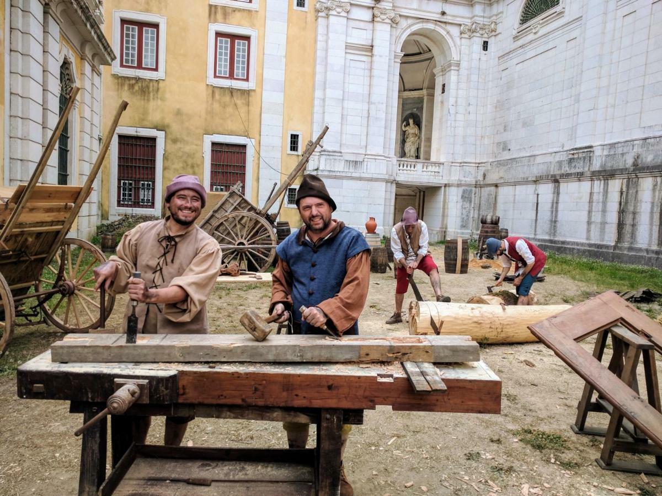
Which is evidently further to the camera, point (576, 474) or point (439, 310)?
point (439, 310)

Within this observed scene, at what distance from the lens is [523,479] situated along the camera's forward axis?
323cm

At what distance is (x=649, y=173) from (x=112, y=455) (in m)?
15.2

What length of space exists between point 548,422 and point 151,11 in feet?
63.7

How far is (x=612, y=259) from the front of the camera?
14.1 metres

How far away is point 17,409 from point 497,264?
42.6ft

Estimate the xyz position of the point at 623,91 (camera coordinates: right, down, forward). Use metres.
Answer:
(9.16, -4.90, 14.18)

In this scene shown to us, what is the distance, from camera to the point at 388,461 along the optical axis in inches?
136

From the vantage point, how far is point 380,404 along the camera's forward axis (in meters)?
2.10

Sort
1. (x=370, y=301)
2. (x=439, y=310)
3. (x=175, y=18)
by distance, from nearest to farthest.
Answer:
(x=439, y=310) < (x=370, y=301) < (x=175, y=18)

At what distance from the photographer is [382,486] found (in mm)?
3150

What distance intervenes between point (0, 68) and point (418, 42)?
21.3m

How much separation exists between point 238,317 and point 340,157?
43.2ft

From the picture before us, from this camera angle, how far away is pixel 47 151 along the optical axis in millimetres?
4355

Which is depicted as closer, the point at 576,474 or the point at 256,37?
the point at 576,474

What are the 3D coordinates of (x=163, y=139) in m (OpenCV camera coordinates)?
(-6.68, -4.32, 18.06)

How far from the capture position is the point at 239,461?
2.71 meters

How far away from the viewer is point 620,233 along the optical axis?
14.1m

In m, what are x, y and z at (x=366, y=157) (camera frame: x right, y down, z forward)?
(1.52, -3.86, 19.41)

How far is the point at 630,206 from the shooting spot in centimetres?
1377

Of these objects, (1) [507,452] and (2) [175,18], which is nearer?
(1) [507,452]

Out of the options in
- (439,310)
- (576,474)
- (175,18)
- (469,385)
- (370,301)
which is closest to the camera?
(469,385)

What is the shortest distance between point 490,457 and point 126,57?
19.1m
